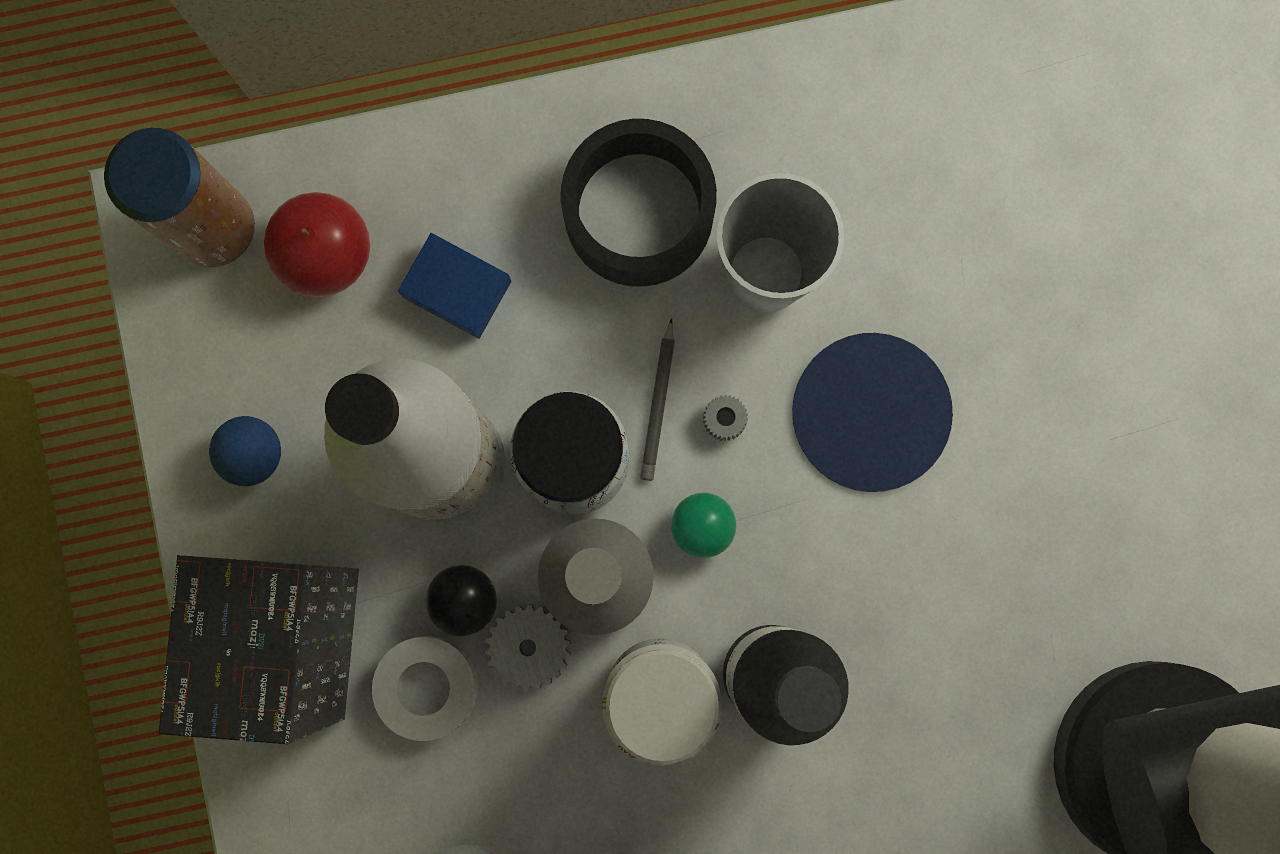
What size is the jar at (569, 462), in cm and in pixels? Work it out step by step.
Real span ≈ 7.0 cm
Edge pixels: (569, 391), (569, 513)
Apparent span = 513 − 391 = 122 px
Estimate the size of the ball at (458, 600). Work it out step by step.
Real span ≈ 4.2 cm
Edge pixels: (425, 600), (496, 600)
Apparent span = 496 − 425 = 71 px
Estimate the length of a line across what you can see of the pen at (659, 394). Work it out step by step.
Real span ≈ 10.1 cm
Edge pixels: (646, 479), (671, 319)
Apparent span = √((671 − 646)² + (479 − 319)²) = 162 px
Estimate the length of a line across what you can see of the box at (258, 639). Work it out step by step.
Real span ≈ 9.3 cm
Edge pixels: (251, 741), (265, 561)
Apparent span = √((265 − 251)² + (741 − 561)²) = 181 px
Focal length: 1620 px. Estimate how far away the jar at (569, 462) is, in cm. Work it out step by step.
Distance from the camera = focal length × real span ÷ apparent span = 1620 × 7.0 ÷ 122 = 93.0 cm
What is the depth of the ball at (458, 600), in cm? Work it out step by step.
Distance from the camera = focal length × real span ÷ apparent span = 1620 × 4.2 ÷ 71 = 95.8 cm
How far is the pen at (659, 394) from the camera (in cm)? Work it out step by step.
Distance from the camera = focal length × real span ÷ apparent span = 1620 × 10.1 ÷ 162 = 101.0 cm
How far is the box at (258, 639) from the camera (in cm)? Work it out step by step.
Distance from the camera = focal length × real span ÷ apparent span = 1620 × 9.3 ÷ 181 = 83.2 cm
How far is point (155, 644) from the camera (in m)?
1.66
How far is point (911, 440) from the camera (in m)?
1.00
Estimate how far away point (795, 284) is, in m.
1.01
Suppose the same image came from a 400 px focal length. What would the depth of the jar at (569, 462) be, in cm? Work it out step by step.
Distance from the camera = focal length × real span ÷ apparent span = 400 × 7.0 ÷ 122 = 23.0 cm
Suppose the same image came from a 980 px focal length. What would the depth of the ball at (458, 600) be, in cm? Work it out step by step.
Distance from the camera = focal length × real span ÷ apparent span = 980 × 4.2 ÷ 71 = 58.0 cm
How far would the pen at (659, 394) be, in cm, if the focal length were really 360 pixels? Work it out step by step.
Distance from the camera = focal length × real span ÷ apparent span = 360 × 10.1 ÷ 162 = 22.4 cm
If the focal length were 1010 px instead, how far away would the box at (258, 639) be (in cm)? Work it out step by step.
Distance from the camera = focal length × real span ÷ apparent span = 1010 × 9.3 ÷ 181 = 51.9 cm
